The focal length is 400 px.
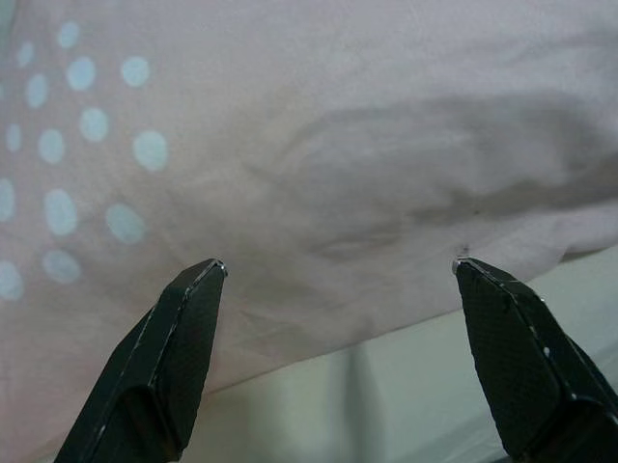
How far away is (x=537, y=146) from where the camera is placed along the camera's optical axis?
14.4cm

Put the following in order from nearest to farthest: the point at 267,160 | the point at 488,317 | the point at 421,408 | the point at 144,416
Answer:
the point at 144,416 → the point at 488,317 → the point at 267,160 → the point at 421,408

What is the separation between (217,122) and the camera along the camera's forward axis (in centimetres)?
13.2

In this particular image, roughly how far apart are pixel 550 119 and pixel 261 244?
0.11m

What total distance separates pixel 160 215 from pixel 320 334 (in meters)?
0.09

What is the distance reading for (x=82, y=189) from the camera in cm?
13.8

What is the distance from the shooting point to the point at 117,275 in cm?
14.5

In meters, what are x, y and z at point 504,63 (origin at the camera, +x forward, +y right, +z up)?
(0.133, 0.065, 0.057)

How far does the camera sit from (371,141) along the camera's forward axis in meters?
0.13

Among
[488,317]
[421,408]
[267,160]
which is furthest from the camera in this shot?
[421,408]

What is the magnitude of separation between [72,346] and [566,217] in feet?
0.71

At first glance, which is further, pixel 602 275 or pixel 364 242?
pixel 602 275

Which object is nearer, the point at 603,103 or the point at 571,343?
the point at 571,343

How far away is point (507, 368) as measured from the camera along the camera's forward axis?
0.263 ft

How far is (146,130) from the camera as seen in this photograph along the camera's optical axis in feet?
0.44

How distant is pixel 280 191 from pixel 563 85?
0.345ft

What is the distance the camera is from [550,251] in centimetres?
18.7

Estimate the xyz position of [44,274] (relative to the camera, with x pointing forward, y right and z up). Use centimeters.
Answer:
(14.2, -9.8, -1.6)

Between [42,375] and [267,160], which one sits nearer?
[267,160]

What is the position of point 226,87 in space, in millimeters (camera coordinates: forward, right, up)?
(133, -29, 49)

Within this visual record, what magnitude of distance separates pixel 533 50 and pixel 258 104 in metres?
0.10

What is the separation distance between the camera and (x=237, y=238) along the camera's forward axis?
0.14m

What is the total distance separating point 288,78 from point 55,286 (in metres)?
0.11
